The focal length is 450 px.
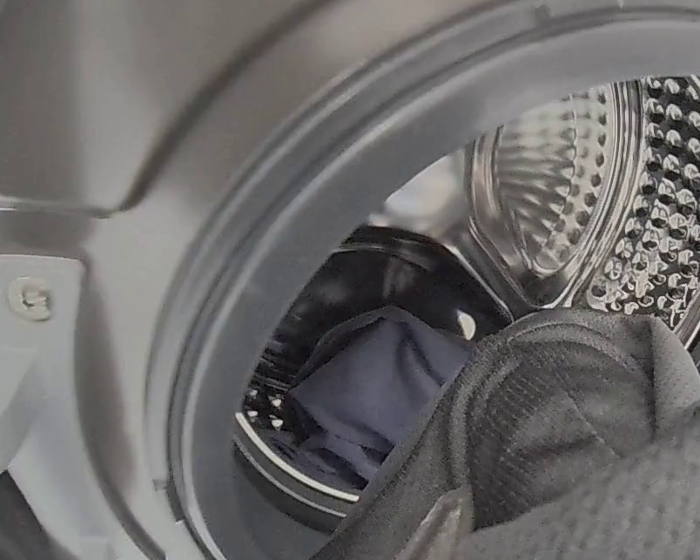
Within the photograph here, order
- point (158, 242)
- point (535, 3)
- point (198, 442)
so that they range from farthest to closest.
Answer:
point (198, 442), point (158, 242), point (535, 3)

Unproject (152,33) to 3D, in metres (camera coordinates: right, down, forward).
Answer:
(-0.039, -0.044, 0.078)

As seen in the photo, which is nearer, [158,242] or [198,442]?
[158,242]

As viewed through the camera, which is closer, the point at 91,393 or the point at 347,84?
the point at 347,84

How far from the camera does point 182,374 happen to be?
0.368ft

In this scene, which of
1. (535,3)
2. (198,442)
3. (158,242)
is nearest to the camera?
(535,3)

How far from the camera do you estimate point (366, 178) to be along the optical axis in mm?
91

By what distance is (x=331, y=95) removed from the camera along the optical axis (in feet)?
0.277

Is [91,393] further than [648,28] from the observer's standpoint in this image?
Yes

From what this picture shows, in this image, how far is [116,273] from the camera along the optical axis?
3.95 inches

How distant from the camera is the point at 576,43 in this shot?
8.0cm

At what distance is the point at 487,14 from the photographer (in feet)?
0.256

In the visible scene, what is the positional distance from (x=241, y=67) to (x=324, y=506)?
8.58 inches

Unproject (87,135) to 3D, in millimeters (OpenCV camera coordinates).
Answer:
(-53, -27, 86)

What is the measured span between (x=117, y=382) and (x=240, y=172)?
2.51 inches

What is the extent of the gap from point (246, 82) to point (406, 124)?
32 millimetres

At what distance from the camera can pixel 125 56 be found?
0.259 ft

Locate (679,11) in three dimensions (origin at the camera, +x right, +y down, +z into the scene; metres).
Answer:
(0.074, -0.066, 0.077)

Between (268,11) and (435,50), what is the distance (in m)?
0.032

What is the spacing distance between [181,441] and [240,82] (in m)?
0.093

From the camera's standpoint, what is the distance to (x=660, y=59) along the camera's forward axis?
0.271 feet

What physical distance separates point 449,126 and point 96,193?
0.074 m

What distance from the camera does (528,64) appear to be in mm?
81
